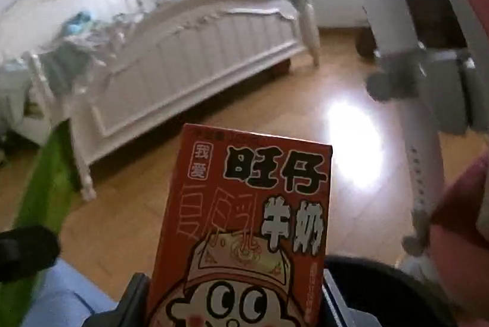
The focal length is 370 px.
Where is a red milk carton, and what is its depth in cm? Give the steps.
Pixel: (236, 274)
Opposite edges: (155, 262), (321, 289)
Apparent size = sqrt((321 - 155)^2 + (289 - 262)^2) = 168 px
True size ≈ 4.9 cm
Distance = focal length * true size / apparent size = 370 * 4.9 / 168 = 10.8 cm
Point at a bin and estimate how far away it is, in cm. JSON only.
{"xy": [415, 298], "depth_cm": 30.1}
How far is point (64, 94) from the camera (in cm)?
138.7
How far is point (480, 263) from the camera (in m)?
0.355
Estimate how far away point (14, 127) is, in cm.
242.9
